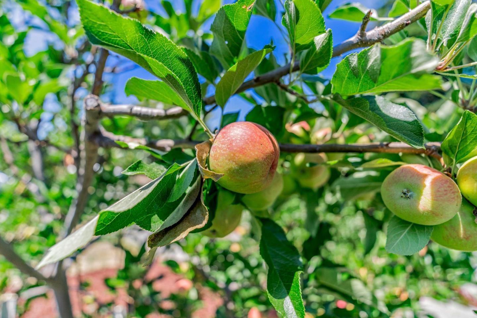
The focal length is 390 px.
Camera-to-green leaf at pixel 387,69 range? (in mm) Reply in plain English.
The green leaf at pixel 387,69 sits about 286 millimetres away.
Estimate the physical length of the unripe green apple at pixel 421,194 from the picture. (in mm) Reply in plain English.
I'd guess 76 millimetres.
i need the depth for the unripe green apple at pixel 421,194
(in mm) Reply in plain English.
About 359 millimetres.
